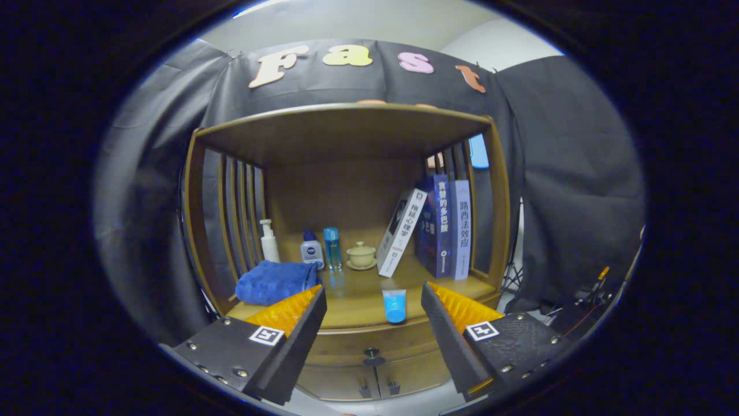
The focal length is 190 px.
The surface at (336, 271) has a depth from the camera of 49.7 cm.
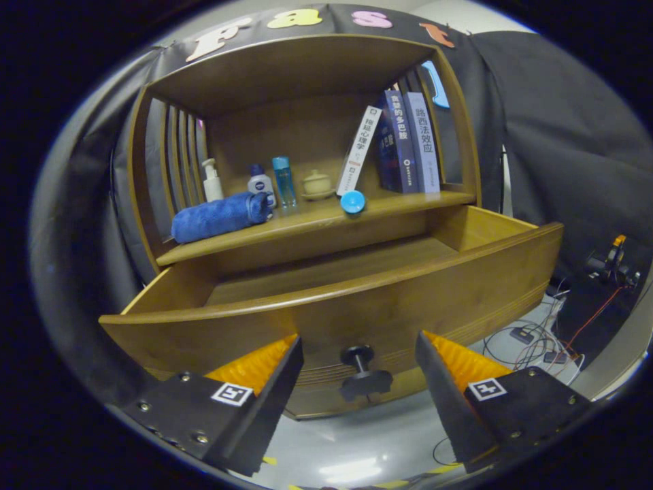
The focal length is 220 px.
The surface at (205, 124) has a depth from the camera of 48.2 cm.
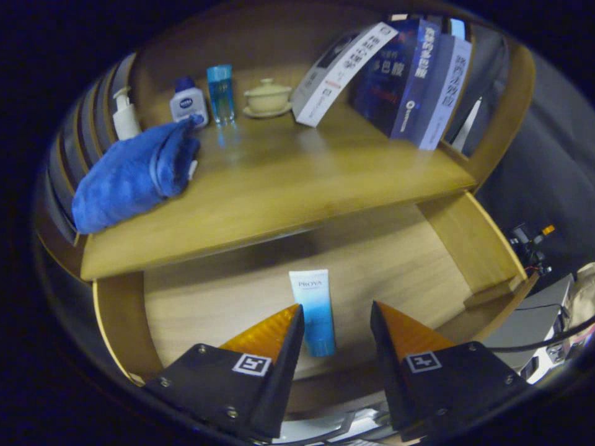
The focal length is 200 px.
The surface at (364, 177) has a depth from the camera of 19.1 cm.
